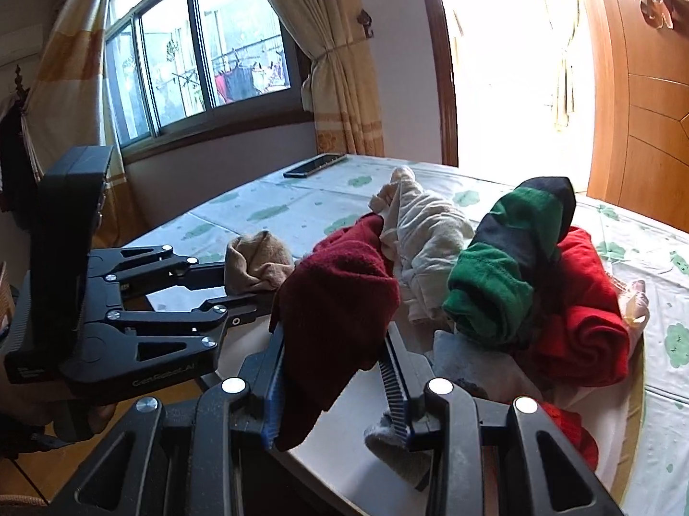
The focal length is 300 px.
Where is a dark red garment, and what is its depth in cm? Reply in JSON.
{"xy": [340, 293], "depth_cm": 9.9}
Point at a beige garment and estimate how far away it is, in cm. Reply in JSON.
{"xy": [259, 259], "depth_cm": 18.8}
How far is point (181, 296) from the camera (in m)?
0.308
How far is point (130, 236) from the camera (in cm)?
168.8
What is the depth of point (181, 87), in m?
1.362
